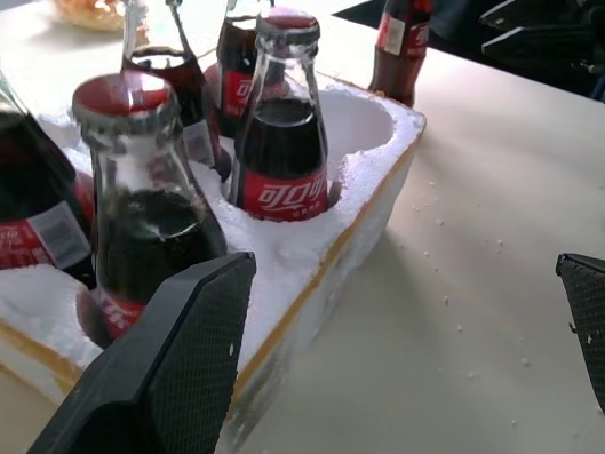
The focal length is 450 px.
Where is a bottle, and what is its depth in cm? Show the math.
Pixel: (403, 40)
Opposite edges: (379, 24), (428, 33)
Apparent size = sqrt((428 - 379)^2 + (33 - 24)^2) = 50 px
Real size: about 4.9 cm
Depth = focal length * real size / apparent size = 450 * 4.9 / 50 = 44.1 cm
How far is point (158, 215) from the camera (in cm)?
14.9
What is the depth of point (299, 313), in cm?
20.5
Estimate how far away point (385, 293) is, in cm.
31.8
